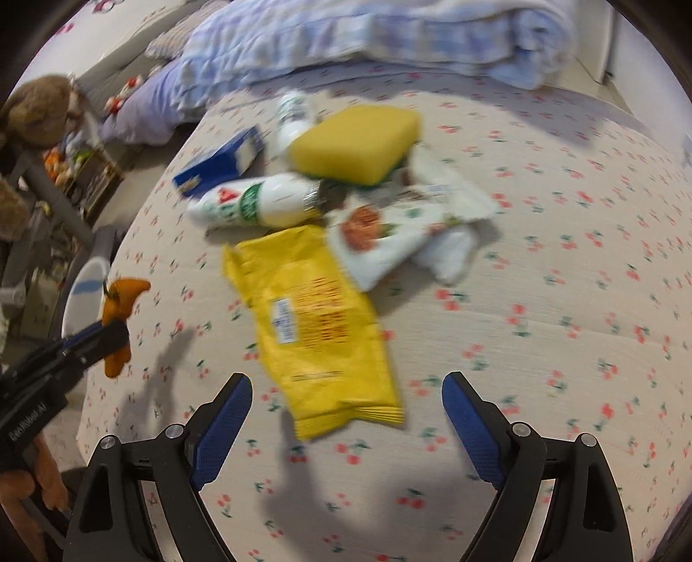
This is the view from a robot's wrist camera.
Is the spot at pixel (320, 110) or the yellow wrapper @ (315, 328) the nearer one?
The yellow wrapper @ (315, 328) sits closer.
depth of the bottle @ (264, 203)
About 15.1 cm.
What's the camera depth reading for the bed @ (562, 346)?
That's 11.3 cm.
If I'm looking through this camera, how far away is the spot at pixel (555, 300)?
About 12.2 cm.
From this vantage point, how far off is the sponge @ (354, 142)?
Approximately 13.7 cm.
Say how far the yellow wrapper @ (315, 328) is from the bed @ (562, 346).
~13.9 cm
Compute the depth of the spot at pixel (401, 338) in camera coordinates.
About 13.9 cm.
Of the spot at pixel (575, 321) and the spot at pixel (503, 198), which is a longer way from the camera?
Probably the spot at pixel (503, 198).
